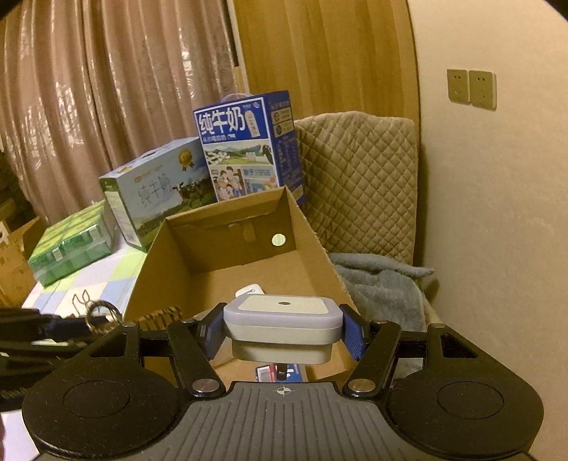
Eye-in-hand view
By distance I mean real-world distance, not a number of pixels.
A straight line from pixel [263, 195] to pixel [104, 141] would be 138.4 cm long.
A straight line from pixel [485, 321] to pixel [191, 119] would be 157.9 cm long.
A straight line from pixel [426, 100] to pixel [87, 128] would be 174.2 cm long.
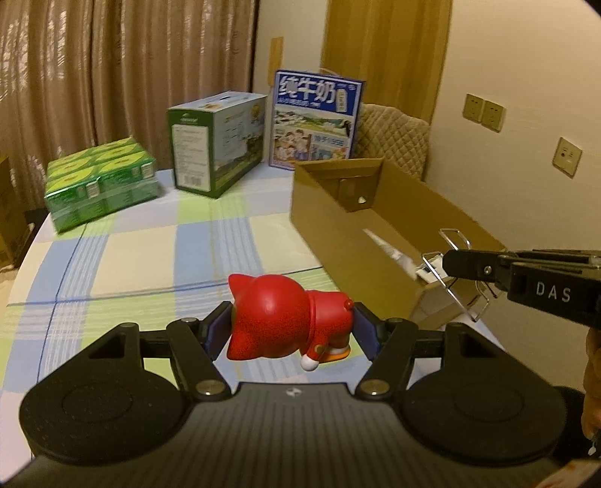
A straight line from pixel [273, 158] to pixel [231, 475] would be 78.1 cm long.
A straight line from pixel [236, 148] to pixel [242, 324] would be 57.5 cm long.
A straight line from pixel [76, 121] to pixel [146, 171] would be 113.2 cm long.
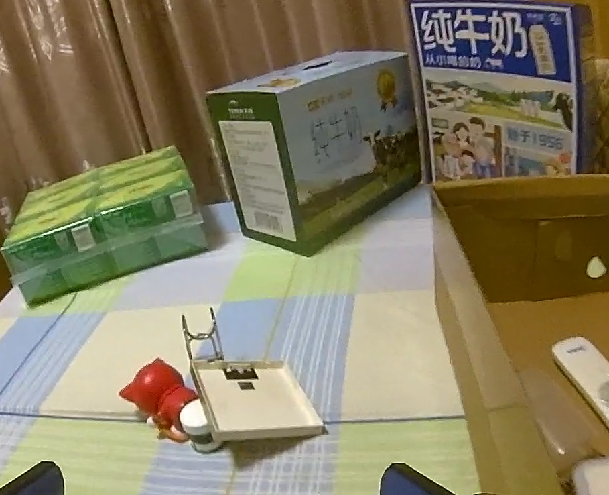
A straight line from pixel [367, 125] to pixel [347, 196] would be 9.7 cm long.
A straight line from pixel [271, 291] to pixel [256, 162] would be 15.5 cm long.
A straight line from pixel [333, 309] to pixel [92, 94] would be 137.0 cm long.
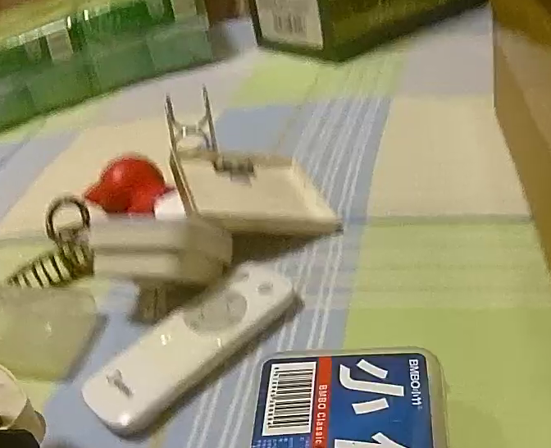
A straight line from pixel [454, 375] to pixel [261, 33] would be 48.2 cm long.
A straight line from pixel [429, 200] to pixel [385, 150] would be 7.3 cm long.
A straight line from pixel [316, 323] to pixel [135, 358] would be 8.9 cm long.
